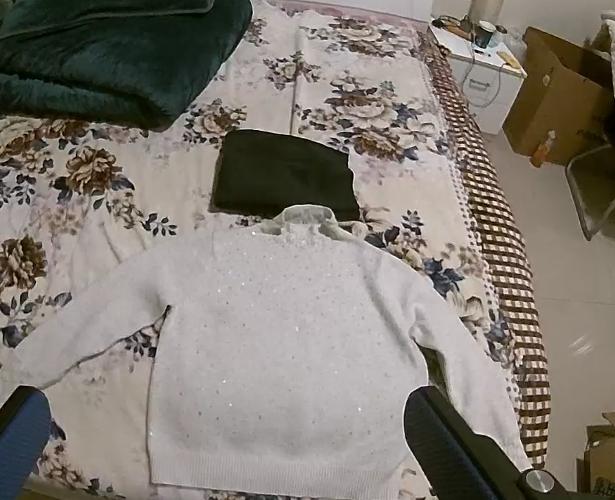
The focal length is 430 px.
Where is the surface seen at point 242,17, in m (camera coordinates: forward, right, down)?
(1.346, -0.195, -0.827)

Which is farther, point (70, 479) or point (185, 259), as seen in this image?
point (185, 259)

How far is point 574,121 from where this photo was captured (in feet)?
6.028

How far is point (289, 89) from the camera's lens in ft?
4.090

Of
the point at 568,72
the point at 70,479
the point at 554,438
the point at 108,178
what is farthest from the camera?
the point at 568,72

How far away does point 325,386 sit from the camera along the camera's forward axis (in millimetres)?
730

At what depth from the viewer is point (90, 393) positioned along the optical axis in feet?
2.153

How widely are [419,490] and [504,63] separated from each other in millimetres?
1835

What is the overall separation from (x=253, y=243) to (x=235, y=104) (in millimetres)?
506

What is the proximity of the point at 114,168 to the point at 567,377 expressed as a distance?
1.686m

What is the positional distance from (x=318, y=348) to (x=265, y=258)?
218mm

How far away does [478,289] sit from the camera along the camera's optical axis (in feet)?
2.979

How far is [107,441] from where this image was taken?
0.624 m

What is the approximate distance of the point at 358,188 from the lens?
103.3 centimetres

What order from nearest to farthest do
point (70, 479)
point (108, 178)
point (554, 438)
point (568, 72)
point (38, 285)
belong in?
point (70, 479)
point (38, 285)
point (108, 178)
point (554, 438)
point (568, 72)

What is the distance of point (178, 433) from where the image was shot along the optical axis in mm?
656

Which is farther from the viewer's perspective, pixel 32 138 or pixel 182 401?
pixel 32 138

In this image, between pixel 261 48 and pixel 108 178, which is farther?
pixel 261 48

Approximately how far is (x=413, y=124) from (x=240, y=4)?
2.448 feet

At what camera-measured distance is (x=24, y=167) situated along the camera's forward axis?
92.5 centimetres

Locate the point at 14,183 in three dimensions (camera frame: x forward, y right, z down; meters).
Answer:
(0.888, -0.733, -0.178)

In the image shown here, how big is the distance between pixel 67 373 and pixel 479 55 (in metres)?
1.996

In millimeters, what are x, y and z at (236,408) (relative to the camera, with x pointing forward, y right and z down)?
(688, -115, 272)
